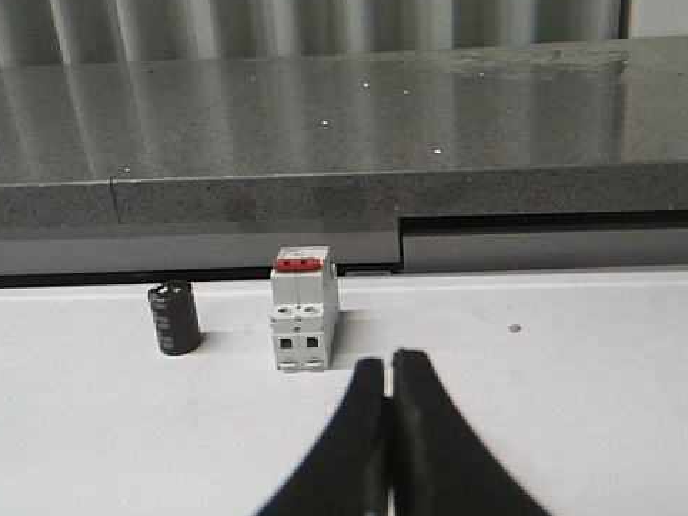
**What does the black cylinder measure across (millimetres)?**
Approx. 27 millimeters.

**What is the longest measurement of the black cylinder (millimetres)?**
Approx. 52 millimeters.

**What is the distance between the camera and the black cylinder (millimetres)?**
Approx. 484 millimeters.

